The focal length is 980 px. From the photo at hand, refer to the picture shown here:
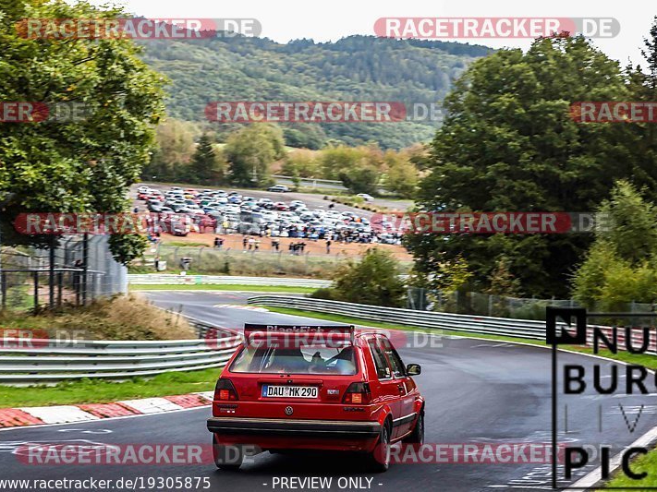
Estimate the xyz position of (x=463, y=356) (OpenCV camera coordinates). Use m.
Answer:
(4.29, 3.53, 31.26)

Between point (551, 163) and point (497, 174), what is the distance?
2.99m

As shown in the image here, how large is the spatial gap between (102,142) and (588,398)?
14940 mm

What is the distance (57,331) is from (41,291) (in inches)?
139

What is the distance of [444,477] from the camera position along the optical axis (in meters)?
10.1

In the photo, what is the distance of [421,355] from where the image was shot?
3143 cm

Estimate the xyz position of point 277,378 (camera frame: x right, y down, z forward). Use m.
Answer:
(-0.53, 1.38, 10.26)

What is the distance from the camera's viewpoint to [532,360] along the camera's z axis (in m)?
29.8

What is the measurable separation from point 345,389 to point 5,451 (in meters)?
4.02

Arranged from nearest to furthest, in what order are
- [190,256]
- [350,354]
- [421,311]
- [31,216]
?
[350,354] → [31,216] → [421,311] → [190,256]

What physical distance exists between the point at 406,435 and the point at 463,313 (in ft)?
111

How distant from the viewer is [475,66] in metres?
56.1

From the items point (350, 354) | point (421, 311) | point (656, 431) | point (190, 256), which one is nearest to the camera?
point (350, 354)

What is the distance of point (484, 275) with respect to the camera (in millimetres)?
50519

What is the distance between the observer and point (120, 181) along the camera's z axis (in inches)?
1069

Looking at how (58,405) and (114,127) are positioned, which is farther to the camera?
(114,127)

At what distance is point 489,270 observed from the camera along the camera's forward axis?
50.6 metres

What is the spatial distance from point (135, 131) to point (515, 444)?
689 inches

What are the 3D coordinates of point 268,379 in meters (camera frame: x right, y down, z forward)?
(-0.63, 1.40, 10.27)

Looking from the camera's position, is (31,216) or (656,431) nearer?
(656,431)

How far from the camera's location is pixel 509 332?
134ft

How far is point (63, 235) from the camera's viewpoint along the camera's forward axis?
88.9ft

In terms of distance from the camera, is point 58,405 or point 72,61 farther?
point 72,61
